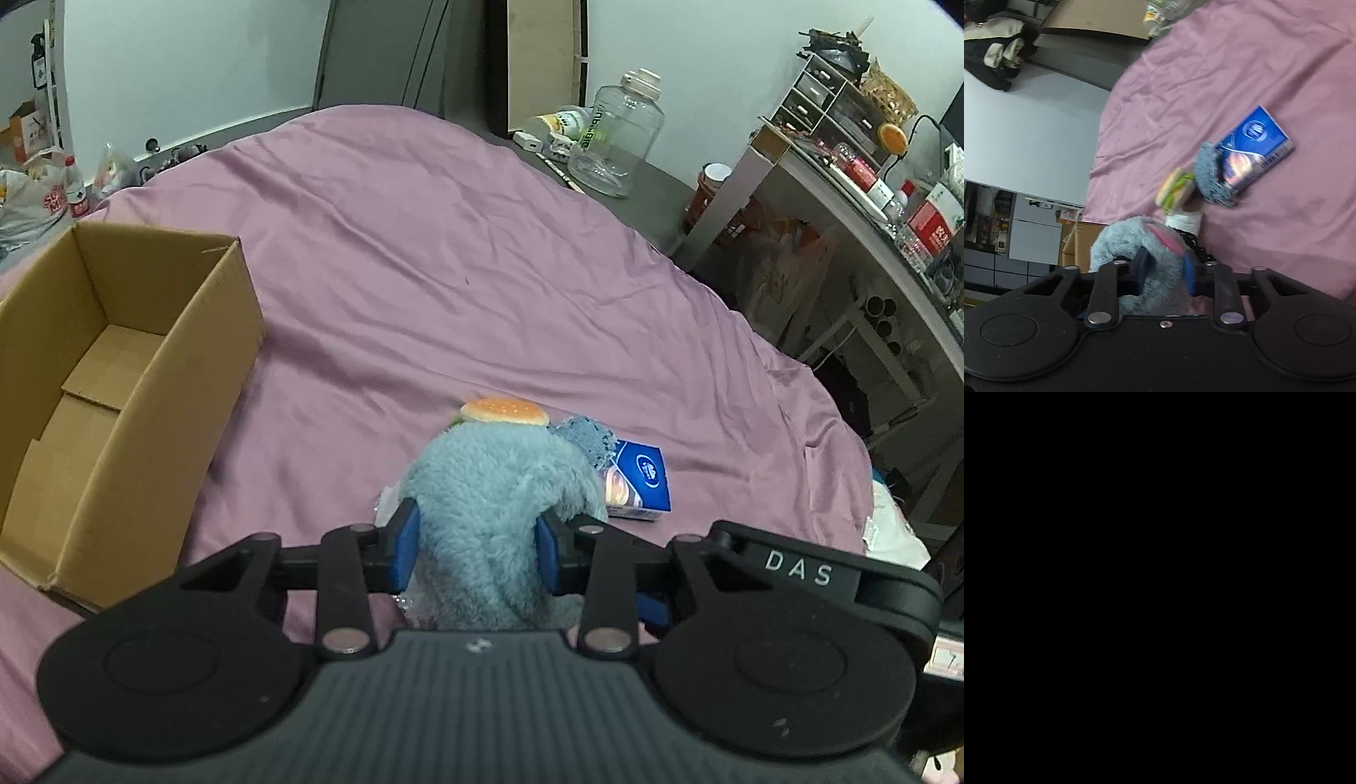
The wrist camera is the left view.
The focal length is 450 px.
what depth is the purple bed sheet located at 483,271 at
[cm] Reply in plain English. The camera is separated from the purple bed sheet located at 483,271 by 38.4 cm.
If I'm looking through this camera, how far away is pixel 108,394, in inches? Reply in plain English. Pixel 108,394 has a depth from the camera of 8.8 in.
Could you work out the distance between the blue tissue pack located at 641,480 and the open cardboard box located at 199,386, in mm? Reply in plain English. The vector from the blue tissue pack located at 641,480 to the open cardboard box located at 199,386 has a length of 262 mm.
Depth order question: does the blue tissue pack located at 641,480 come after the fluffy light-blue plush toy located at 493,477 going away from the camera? yes
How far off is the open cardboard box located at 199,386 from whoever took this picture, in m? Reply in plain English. The open cardboard box located at 199,386 lies at roughly 0.187 m from the camera.
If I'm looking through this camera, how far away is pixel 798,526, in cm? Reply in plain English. Pixel 798,526 sits 32.4 cm from the camera.
